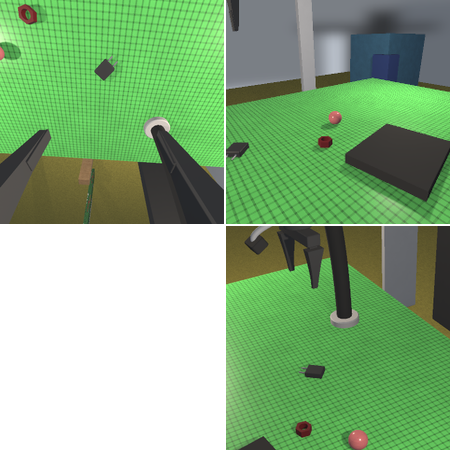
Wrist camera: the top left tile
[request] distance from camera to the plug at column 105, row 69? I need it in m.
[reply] It's about 0.346 m away.
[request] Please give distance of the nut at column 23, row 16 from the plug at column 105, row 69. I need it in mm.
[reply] About 220 mm, straight-line.
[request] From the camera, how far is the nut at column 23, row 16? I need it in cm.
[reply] Approximately 28.7 cm.
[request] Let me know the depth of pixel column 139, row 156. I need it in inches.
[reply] Maybe 22.1 in.
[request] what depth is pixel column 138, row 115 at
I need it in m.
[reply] 0.446 m.
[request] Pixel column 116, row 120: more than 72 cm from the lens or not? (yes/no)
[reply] no
